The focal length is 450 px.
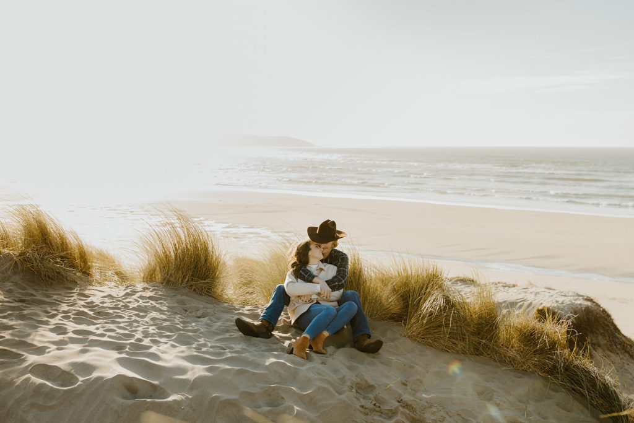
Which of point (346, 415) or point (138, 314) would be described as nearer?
point (346, 415)

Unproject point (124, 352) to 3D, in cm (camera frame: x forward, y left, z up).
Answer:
(347, 149, -108)

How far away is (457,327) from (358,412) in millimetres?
1761

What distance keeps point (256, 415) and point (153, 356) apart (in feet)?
3.34

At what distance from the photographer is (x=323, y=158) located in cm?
6894

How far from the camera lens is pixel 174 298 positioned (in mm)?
4992

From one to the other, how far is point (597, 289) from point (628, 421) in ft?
15.9

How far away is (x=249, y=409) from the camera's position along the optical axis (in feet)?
9.86

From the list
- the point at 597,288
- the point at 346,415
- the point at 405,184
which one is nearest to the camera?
the point at 346,415

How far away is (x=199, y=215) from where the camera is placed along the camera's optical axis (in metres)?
14.2

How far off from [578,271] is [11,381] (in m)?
9.78

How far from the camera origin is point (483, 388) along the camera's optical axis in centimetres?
386

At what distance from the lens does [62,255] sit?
17.1 feet

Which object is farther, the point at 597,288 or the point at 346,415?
the point at 597,288

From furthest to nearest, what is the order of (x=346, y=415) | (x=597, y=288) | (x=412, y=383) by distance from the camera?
(x=597, y=288) > (x=412, y=383) > (x=346, y=415)

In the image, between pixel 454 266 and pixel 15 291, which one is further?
pixel 454 266

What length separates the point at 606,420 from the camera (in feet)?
12.2

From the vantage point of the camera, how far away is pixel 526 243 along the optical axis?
11773 mm

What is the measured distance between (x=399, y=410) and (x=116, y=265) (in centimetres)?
419

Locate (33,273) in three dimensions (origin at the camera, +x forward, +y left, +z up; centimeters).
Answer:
(480, 302, -66)

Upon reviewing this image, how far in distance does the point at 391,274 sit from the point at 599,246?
910 centimetres

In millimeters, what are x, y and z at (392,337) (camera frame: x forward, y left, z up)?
(4609, -770, -1286)

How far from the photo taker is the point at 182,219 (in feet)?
19.0
